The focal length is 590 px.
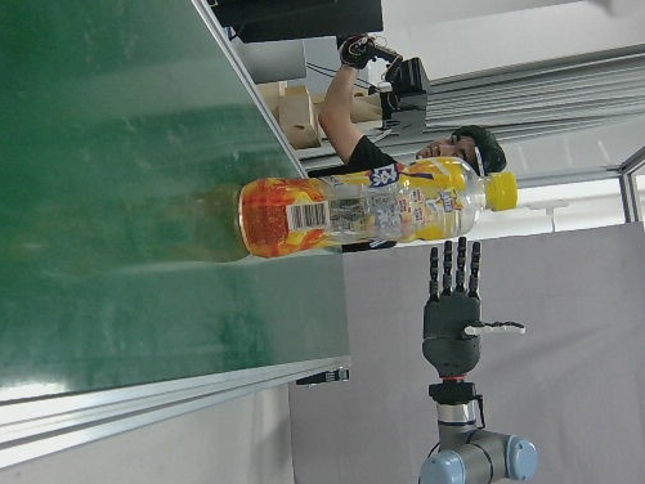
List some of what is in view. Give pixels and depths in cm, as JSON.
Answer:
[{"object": "bottle", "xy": [359, 209], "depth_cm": 49.5}]

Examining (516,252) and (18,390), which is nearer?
(18,390)

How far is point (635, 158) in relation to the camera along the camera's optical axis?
1.440 m

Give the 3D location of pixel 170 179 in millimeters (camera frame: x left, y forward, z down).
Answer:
(87, 339, -36)

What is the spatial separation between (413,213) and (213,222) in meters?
0.175

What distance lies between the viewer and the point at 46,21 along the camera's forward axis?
22.5 centimetres

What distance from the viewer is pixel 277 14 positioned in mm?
1067

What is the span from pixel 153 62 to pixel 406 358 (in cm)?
127.5

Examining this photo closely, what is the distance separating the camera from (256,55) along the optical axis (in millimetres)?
1513

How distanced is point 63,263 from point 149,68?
0.145 m

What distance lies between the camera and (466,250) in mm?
1183

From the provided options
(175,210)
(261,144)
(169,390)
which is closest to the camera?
(169,390)

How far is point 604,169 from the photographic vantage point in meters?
1.529

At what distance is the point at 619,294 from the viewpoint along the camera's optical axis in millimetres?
1462

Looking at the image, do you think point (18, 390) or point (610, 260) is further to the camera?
point (610, 260)

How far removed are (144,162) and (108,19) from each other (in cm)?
6.9

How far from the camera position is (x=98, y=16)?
268 millimetres

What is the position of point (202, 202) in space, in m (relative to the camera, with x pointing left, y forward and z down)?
(0.079, 0.391, -0.026)
